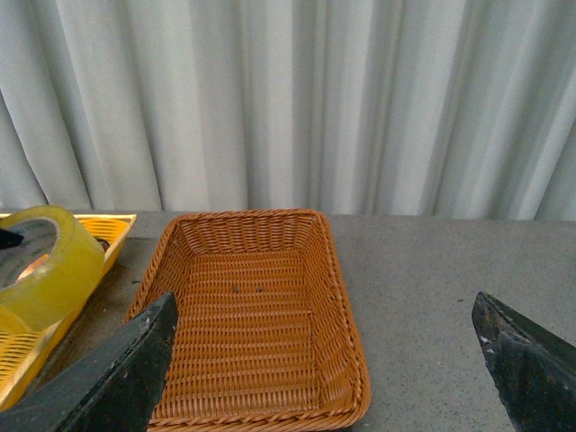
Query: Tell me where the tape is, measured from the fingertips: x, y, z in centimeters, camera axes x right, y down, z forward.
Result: (-22.6, 4.8, 20.8)
